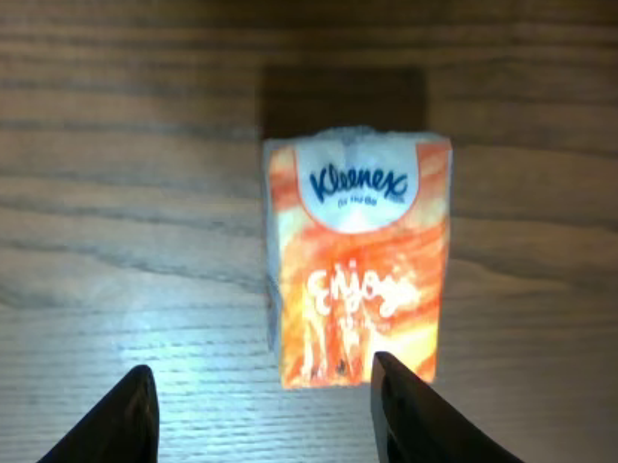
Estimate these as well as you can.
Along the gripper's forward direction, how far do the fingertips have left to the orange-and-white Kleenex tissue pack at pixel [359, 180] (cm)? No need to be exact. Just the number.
5
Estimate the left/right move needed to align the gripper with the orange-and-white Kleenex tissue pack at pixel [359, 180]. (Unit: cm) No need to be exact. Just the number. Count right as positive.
3
